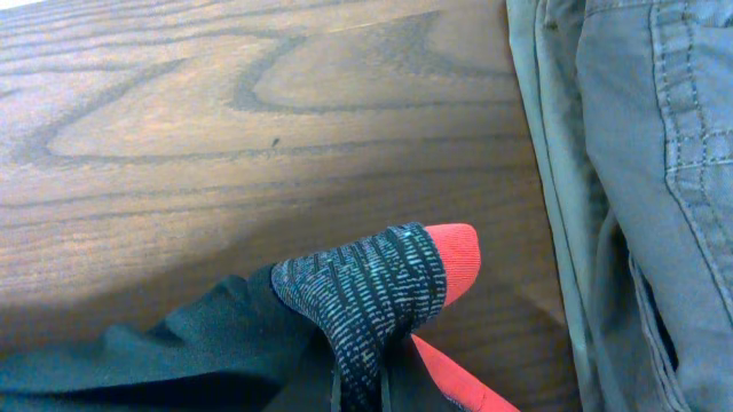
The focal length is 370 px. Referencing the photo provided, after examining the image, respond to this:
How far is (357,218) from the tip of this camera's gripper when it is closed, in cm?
9.4

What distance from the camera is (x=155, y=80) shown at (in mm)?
217

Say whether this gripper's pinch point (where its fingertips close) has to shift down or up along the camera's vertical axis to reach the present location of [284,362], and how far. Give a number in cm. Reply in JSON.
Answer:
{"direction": "down", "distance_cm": 3.4}

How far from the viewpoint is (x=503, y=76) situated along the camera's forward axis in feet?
0.615

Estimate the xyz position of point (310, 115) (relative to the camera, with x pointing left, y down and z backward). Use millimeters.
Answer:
(28, -48, -199)

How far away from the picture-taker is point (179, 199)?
0.657 feet

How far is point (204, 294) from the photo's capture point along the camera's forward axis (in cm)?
18.5

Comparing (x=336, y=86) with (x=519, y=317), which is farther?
(x=336, y=86)

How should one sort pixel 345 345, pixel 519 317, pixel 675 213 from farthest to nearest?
pixel 519 317 > pixel 675 213 > pixel 345 345

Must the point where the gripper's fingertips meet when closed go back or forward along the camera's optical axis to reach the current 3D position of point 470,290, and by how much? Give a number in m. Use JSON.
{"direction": "forward", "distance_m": 0.076}

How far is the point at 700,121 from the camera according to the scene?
0.372 feet

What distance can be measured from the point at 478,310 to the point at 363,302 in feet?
0.334

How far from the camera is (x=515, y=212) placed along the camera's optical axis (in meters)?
0.174

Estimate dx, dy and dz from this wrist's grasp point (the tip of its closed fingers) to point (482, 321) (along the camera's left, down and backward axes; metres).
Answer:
(-0.054, 0.018, -0.072)

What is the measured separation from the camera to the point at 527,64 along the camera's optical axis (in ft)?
0.589

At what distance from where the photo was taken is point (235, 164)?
0.200 m

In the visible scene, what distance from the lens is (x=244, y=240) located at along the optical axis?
19.1cm

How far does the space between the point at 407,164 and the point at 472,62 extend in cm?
6.4

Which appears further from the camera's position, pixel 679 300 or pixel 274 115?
pixel 274 115

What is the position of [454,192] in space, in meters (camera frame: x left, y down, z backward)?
(-0.044, -0.005, -0.180)

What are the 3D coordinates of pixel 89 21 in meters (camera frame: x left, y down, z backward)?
(0.173, -0.116, -0.233)

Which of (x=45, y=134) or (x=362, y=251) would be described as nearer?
(x=362, y=251)

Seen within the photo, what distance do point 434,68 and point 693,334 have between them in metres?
0.151

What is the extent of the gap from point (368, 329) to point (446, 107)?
138 millimetres

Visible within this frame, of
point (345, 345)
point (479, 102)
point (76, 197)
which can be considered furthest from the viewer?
point (76, 197)

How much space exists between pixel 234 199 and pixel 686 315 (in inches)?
7.30

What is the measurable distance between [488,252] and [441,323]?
1.54 inches
